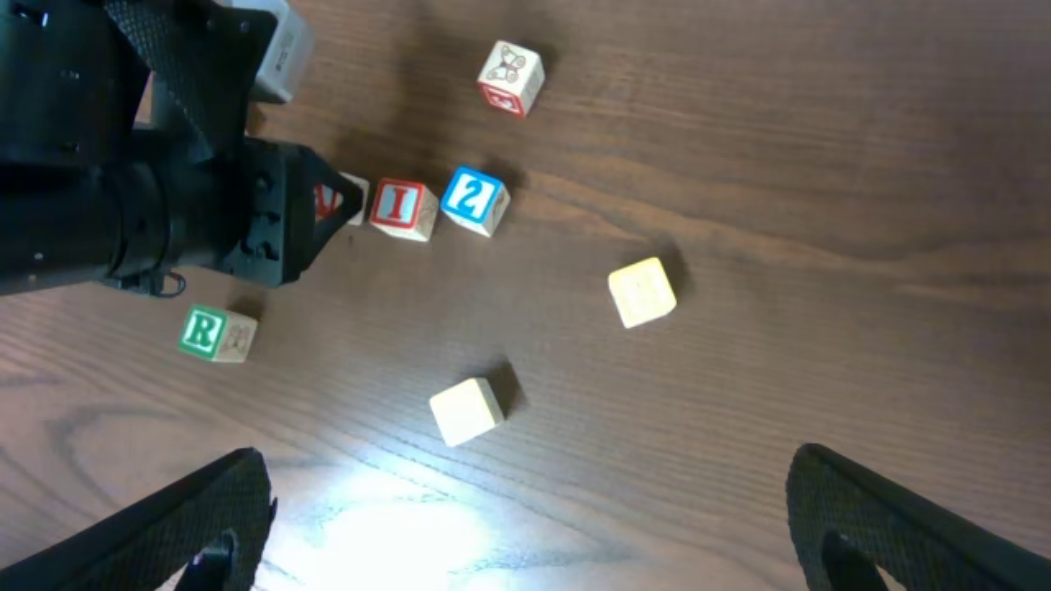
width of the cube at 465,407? Approx. 3 cm
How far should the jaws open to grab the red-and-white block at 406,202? Approx. 4 cm
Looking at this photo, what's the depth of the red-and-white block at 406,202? Approx. 33 cm
